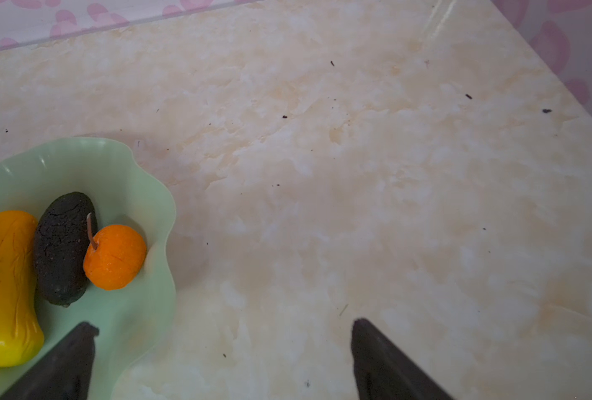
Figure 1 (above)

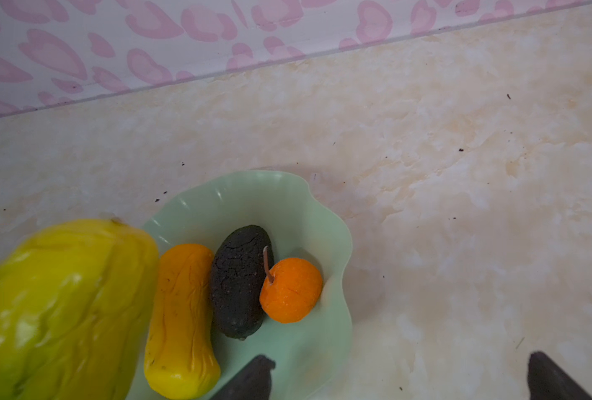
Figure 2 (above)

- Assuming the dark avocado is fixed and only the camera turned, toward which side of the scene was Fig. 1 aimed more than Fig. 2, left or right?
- right
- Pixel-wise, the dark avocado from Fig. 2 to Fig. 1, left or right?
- left
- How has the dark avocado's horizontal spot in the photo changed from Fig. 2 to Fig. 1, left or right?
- left
